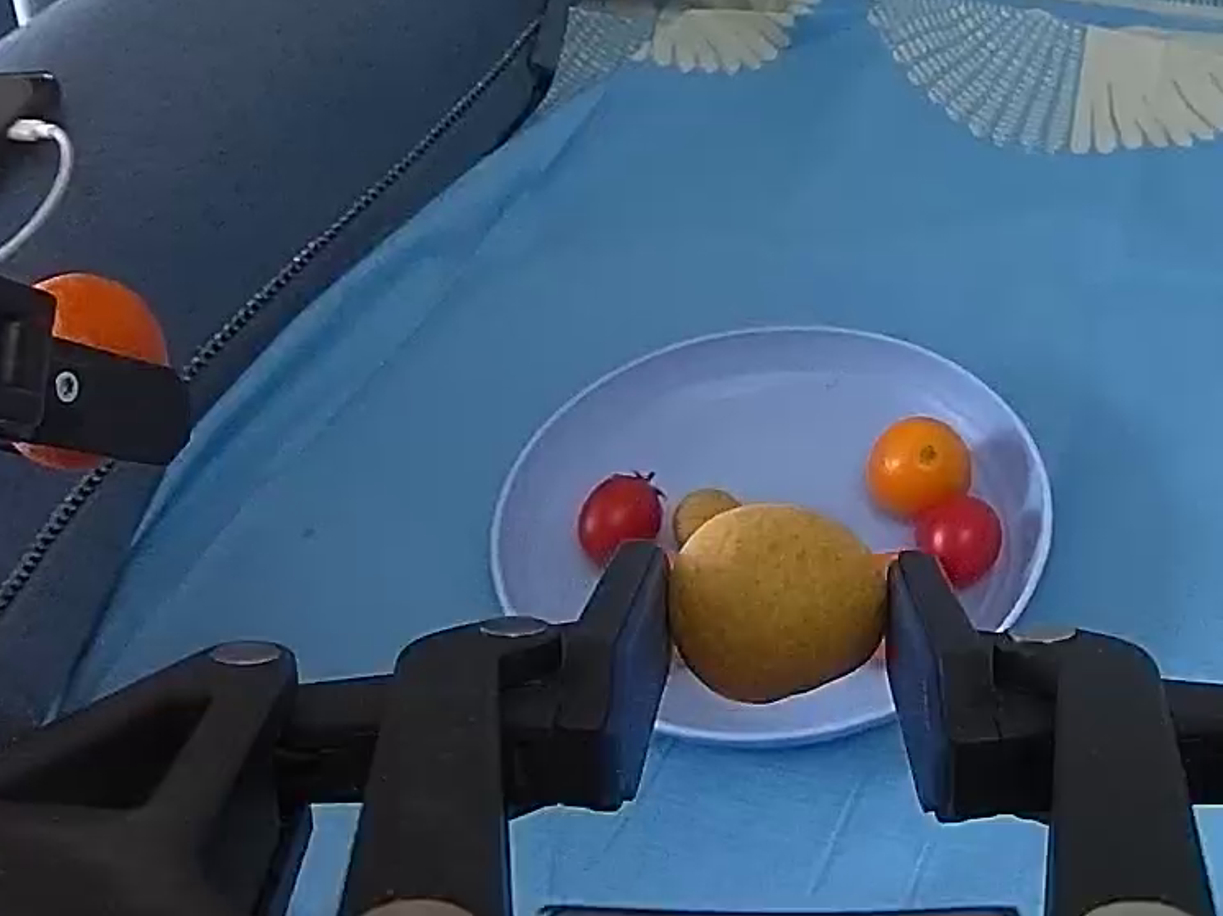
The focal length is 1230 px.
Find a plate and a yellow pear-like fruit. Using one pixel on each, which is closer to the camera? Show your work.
Plate: pixel (761, 415), depth: about 48.2 cm
Yellow pear-like fruit: pixel (779, 592), depth: about 12.5 cm
Depths: 12.5 < 48.2
Closer: yellow pear-like fruit
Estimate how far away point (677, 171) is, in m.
0.637
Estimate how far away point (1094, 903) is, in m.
0.061
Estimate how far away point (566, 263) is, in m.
0.586
